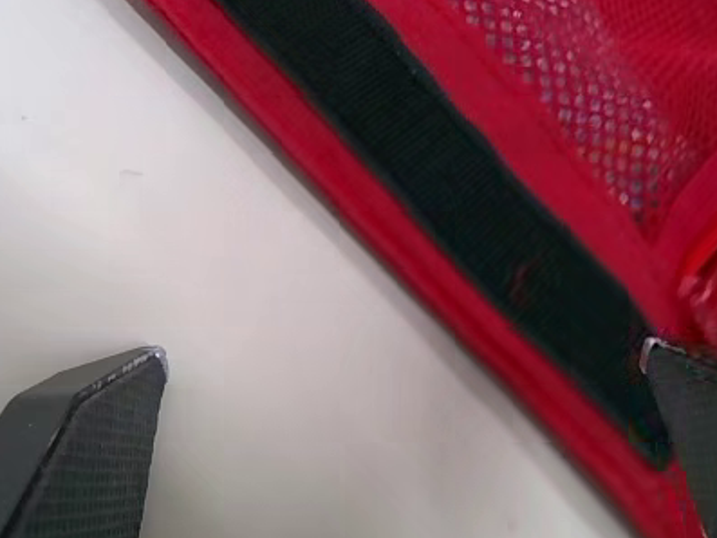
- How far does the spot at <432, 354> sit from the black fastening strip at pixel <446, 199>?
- ~28 mm
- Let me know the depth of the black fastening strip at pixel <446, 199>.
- ~126 mm
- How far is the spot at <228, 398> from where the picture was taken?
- ~101 mm
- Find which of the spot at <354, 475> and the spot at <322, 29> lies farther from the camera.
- The spot at <322, 29>
